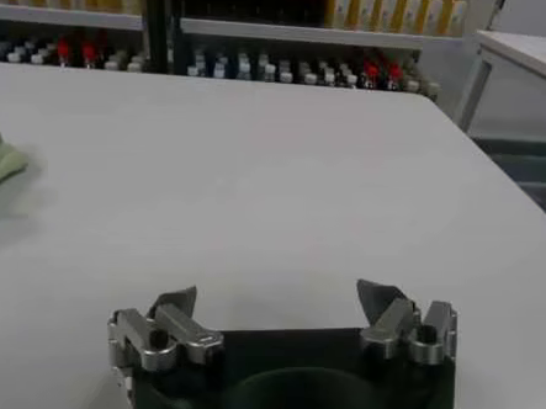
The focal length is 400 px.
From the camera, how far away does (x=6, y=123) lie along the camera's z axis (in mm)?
419

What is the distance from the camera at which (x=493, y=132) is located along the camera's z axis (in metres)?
2.190

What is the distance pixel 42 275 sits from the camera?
255mm

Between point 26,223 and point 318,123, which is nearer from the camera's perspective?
point 26,223

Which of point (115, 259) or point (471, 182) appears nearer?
point (115, 259)

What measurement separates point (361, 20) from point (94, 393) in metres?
1.290

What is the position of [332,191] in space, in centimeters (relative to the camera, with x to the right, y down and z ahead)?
(5.5, -1.2, 37.6)

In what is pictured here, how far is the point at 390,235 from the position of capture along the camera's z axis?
32.9 cm

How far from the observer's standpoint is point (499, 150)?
2.216m

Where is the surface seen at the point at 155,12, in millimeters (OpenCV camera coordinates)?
(-323, -527, 1100)

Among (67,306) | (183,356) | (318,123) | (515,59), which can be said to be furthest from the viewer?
(515,59)

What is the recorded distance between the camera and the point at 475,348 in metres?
0.246

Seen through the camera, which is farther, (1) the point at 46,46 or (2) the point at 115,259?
(1) the point at 46,46

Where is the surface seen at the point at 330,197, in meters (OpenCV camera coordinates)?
(0.052, -0.006, 0.368)

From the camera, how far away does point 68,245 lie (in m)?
0.280

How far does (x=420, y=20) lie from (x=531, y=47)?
362 millimetres

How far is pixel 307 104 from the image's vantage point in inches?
21.58

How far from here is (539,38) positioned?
1126 mm

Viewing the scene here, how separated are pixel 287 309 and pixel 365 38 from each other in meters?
1.175

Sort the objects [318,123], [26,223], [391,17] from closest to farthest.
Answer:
[26,223] → [318,123] → [391,17]

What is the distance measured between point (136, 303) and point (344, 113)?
382mm

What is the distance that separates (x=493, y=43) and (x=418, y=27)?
279 mm

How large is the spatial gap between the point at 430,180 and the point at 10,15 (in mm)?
1267
